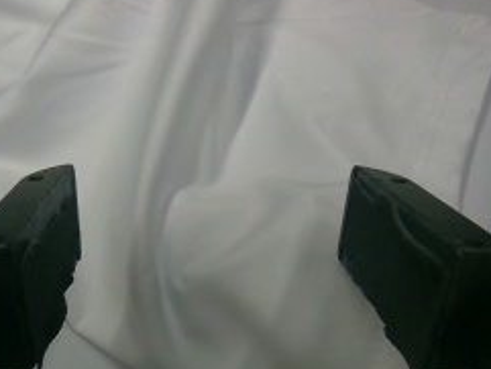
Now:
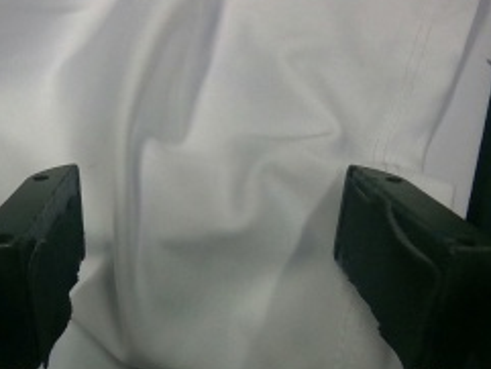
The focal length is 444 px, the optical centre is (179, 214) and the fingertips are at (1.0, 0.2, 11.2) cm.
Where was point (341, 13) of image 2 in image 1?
[368, 76]
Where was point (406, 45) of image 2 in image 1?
[426, 105]
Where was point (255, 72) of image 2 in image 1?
[285, 129]
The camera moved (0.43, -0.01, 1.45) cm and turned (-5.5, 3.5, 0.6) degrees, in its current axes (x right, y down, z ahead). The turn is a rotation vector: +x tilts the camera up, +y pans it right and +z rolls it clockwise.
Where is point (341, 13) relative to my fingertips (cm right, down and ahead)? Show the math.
Match in image 1: (368, 76)
Lens distortion: small
Corrected for the turn = (368, 76) rotated by (5.5, -3.5, -0.6) degrees = (341, 30)
Shift in y = 30 − 13 = 17 px
Pixels from centre = 30 − 214 = -184 px
Depth = (focal length × move down − pixels from centre × move ahead) / shift = (444 × (-0.01) − (-184) × 1.45) / 17 = (-4.44 − (-266.8)) / 17 = 262.36 / 17 = 15.4 cm
Right of the camera = (x − centre x) × depth / focal length = (341 − 179) × 15.4 / 444 = 5.6 cm
Down from the camera = (y − centre y) × depth / focal length = (13 − 214) × 15.4 / 444 = -7.0 cm
Offset = (right, down, depth) − fingertips = (5.6, -7.0, 15.4) − (1.0, 0.2, 11.2) = (4.6, -7.2, 4.2) cm
Would the fingertips close on that exact spot? no
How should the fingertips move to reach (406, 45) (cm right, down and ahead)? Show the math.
Match in image 1: (426, 105)
Lens distortion: small, but the parallax is too slight for a reliable depth
Depth by eye ≈ 14.3 cm
Right of the camera = (x − centre x) × depth / focal length = (406 − 179) × 14.3 / 444 = 7.3 cm
Down from the camera = (y − centre y) × depth / focal length = (45 − 214) × 14.3 / 444 = -5.4 cm
Offset = (right, down, depth) − fingertips = (7.3, -5.4, 14.3) − (1.0, 0.2, 11.2) = (6.3, -5.6, 3.1) cm
Would the fingertips close on that exact spot? no
